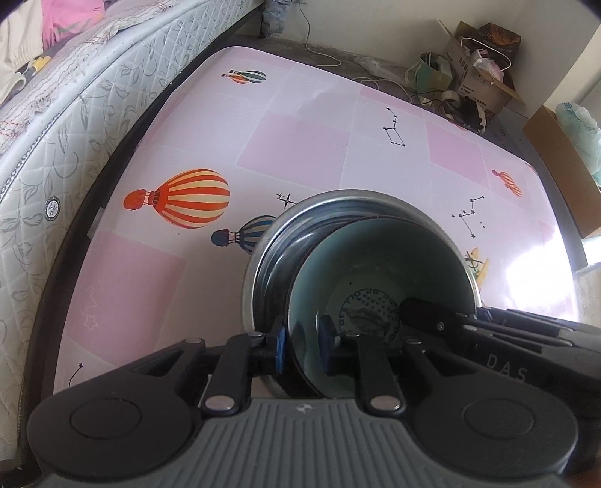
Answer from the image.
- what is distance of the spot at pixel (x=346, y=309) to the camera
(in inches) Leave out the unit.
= 7.0
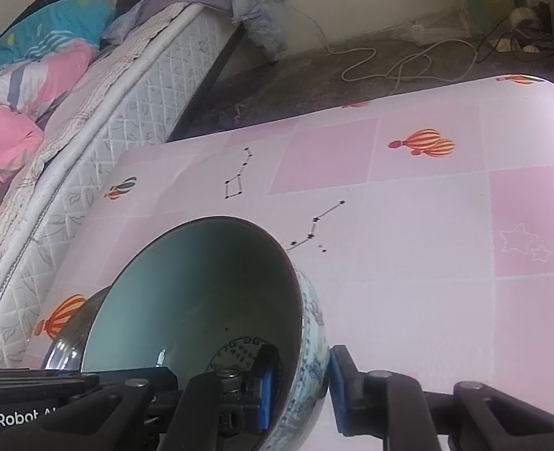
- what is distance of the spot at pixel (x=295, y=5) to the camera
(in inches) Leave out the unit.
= 61.6
